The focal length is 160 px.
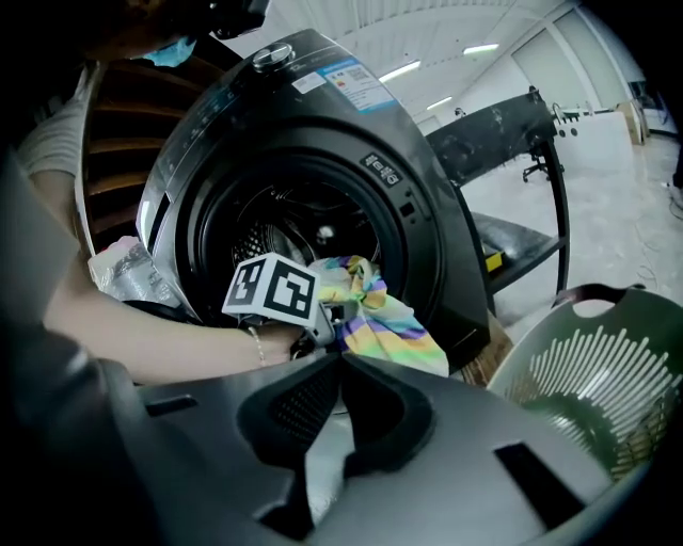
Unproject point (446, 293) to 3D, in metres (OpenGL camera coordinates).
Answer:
(0.180, -0.035, -0.256)

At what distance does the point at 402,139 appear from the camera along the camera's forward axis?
0.562ft

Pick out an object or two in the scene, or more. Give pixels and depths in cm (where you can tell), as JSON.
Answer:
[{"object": "washing machine", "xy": [427, 213], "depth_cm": 21.2}, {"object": "laundry basket", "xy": [598, 394]}]

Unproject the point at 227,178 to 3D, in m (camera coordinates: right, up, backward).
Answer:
(-0.180, 0.147, -0.192)

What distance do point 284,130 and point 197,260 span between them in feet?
0.872

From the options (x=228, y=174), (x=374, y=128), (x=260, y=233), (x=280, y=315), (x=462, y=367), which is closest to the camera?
(x=280, y=315)

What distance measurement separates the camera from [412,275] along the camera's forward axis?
251 mm

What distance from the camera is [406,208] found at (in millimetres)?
212

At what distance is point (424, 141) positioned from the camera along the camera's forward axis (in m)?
0.174

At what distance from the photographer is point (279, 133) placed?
0.555 ft

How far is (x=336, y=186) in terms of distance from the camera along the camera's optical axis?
20.9cm

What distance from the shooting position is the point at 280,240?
25.91 inches

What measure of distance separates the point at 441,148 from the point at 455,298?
333 mm

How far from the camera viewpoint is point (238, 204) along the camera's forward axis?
229 millimetres

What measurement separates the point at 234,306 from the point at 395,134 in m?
0.282

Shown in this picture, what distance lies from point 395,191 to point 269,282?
0.197 metres

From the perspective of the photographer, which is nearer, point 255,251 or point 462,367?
point 462,367

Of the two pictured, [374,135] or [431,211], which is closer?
[374,135]
